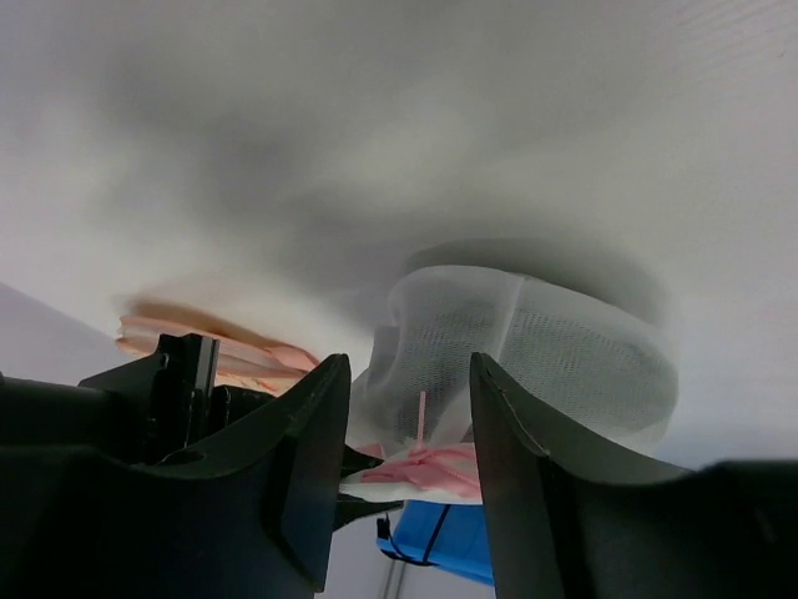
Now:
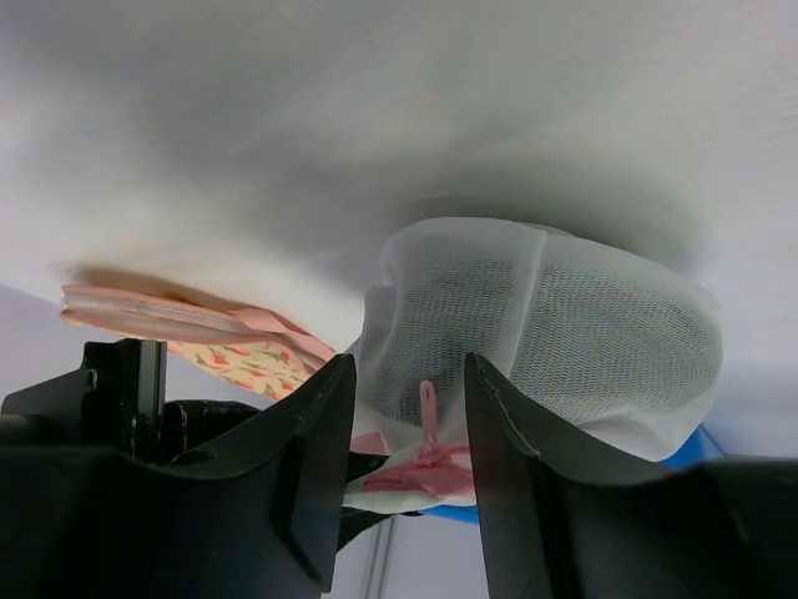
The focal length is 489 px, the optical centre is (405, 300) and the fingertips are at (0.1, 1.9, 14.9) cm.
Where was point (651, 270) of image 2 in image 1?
[613, 313]
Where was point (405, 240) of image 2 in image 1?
[409, 283]
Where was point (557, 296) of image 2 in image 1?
[530, 330]
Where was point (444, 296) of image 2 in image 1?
[438, 328]
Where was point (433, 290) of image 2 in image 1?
[429, 323]
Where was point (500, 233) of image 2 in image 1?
[486, 278]
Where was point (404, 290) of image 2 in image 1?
[405, 323]
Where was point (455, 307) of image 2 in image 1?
[446, 337]
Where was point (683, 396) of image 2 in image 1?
[638, 423]
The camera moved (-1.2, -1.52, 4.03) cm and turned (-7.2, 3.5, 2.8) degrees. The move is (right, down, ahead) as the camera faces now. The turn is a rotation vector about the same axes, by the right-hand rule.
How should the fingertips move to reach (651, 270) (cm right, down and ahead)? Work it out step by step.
In image 1: (613, 313)
Lens distortion: small
With the camera's turn undone = (613, 313) rotated by (7.2, -3.5, -2.8) degrees = (579, 243)
Parallax in x = 579 − 651 = -72 px
Pixels from centre = 579 − 405 = 174 px
Depth = (focal length × move right − pixels from centre × move ahead) ÷ parallax = (489 × (-1.2) − 174 × 4.03) ÷ (-72) = (-586.8 − 701.22) ÷ (-72) = -1288.02 ÷ (-72) = 17.9 cm
Right of the camera = (x − centre x) × depth ÷ focal length = (651 − 405) × 17.9 ÷ 489 = 9.0 cm
Down from the camera = (y − centre y) × depth ÷ focal length = (270 − 300) × 17.9 ÷ 489 = -1.1 cm
Offset = (right, down, depth) − fingertips = (9.0, -1.1, 17.9) − (0.1, 1.9, 14.9) = (8.9, -3.0, 3.0) cm
Between the fingers? no
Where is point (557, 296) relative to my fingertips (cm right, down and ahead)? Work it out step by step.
In image 1: (530, 330)
Lens distortion: small
With the camera's turn undone = (530, 330) rotated by (7.2, -3.5, -2.8) degrees = (499, 263)
Parallax in x = 499 − 557 = -58 px
Pixels from centre = 499 − 405 = 94 px
Depth = (focal length × move right − pixels from centre × move ahead) ÷ parallax = (489 × (-1.2) − 94 × 4.03) ÷ (-58) = (-586.8 − 378.82) ÷ (-58) = -965.62 ÷ (-58) = 16.6 cm
Right of the camera = (x − centre x) × depth ÷ focal length = (557 − 405) × 16.6 ÷ 489 = 5.2 cm
Down from the camera = (y − centre y) × depth ÷ focal length = (296 − 300) × 16.6 ÷ 489 = -0.1 cm
Offset = (right, down, depth) − fingertips = (5.2, -0.1, 16.6) − (0.1, 1.9, 14.9) = (5.1, -2.0, 1.7) cm
Between the fingers? no
